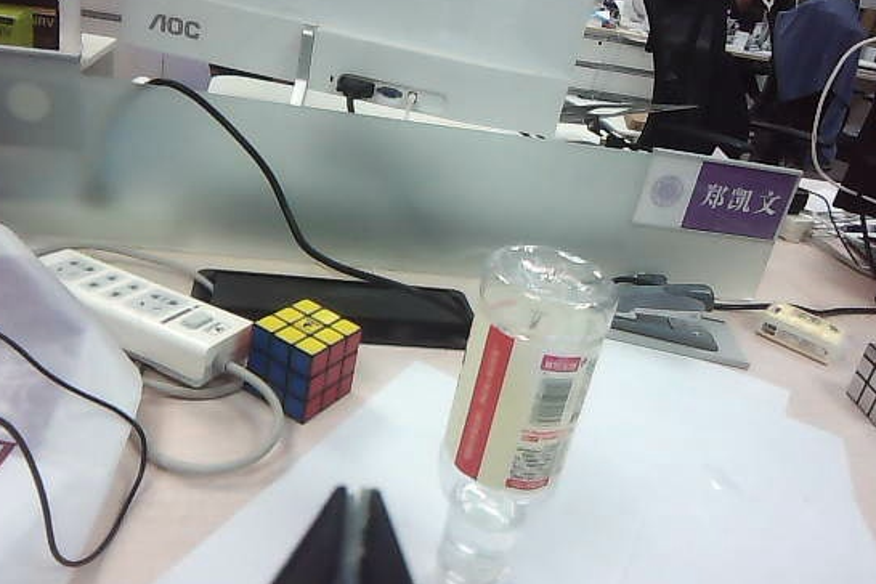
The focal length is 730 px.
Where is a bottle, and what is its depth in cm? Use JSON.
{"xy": [547, 307], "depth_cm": 32.8}
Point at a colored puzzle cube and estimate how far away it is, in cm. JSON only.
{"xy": [305, 344], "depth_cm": 50.9}
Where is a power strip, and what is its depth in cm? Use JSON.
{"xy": [177, 334], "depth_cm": 51.7}
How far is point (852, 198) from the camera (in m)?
1.080
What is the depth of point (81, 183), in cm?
68.2
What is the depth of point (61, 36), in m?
0.901
